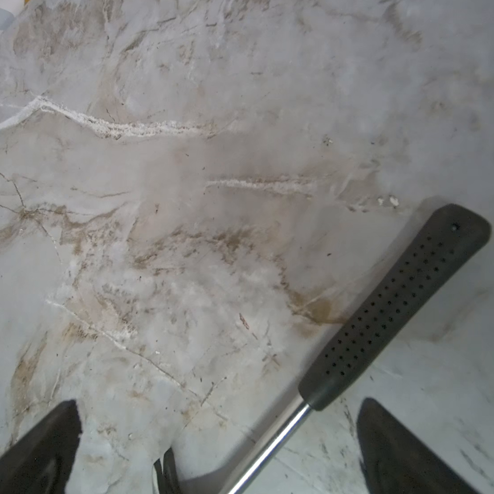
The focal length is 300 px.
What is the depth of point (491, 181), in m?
0.137
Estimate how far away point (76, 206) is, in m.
0.242
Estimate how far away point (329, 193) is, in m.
0.165
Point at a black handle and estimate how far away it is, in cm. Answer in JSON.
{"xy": [452, 237], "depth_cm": 12.8}
